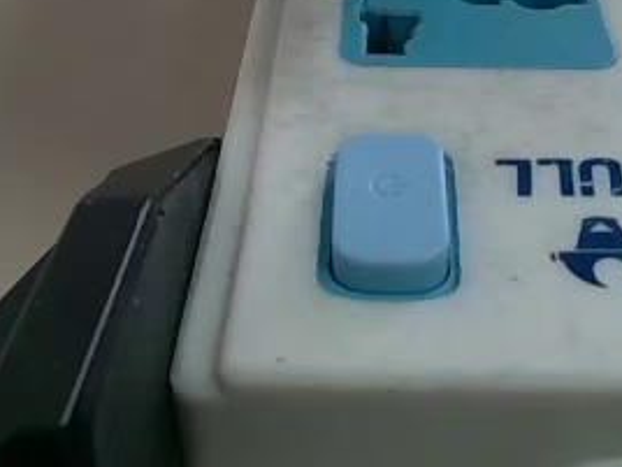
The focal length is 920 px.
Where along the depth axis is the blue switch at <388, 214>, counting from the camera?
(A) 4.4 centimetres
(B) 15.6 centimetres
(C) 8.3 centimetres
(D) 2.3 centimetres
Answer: C
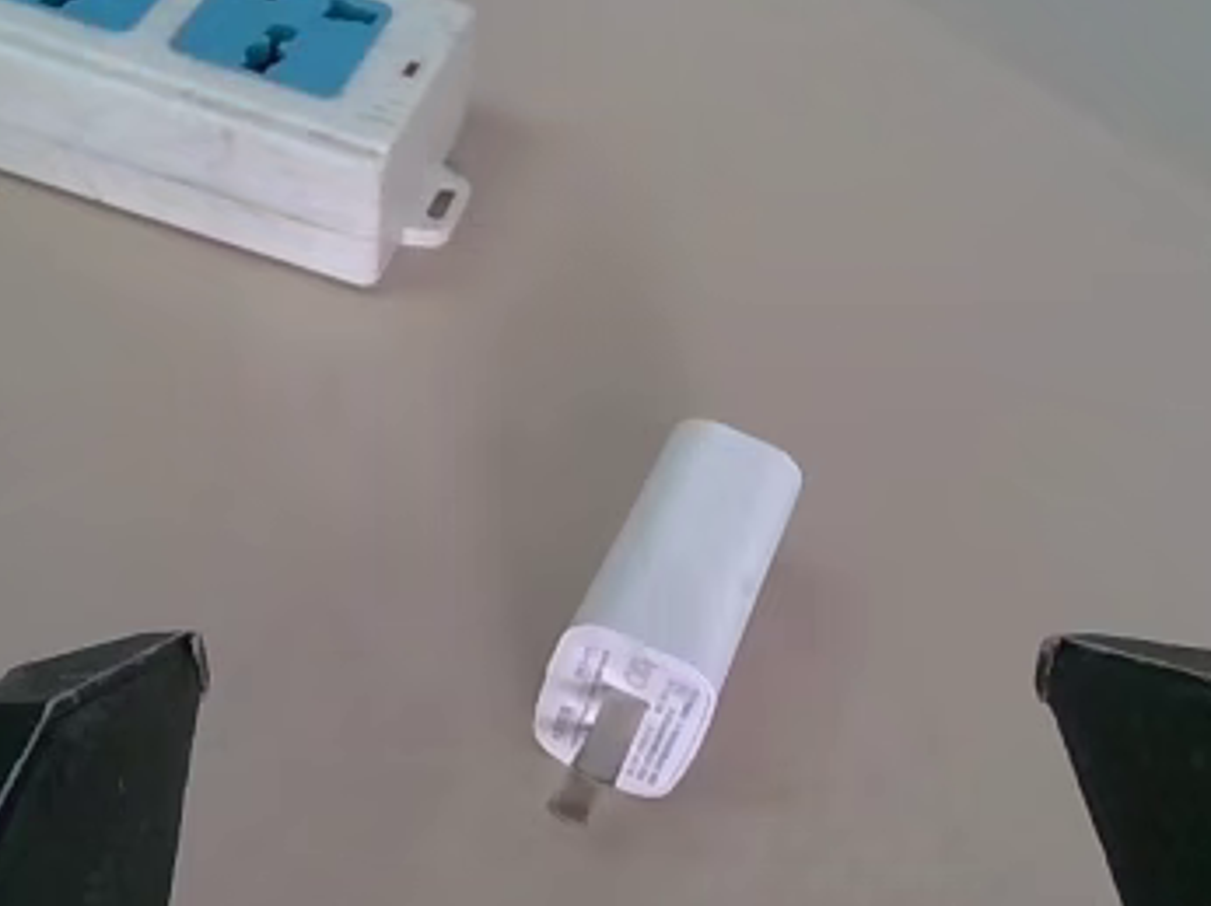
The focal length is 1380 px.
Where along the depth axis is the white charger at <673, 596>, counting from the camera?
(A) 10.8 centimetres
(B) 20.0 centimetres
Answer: B
